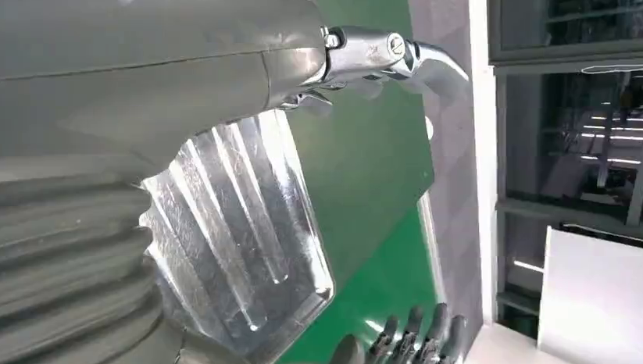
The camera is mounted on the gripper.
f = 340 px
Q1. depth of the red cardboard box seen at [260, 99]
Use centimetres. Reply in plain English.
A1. I can't spot any red cardboard box.

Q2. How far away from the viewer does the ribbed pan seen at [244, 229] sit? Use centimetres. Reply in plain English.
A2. About 31.1 cm.

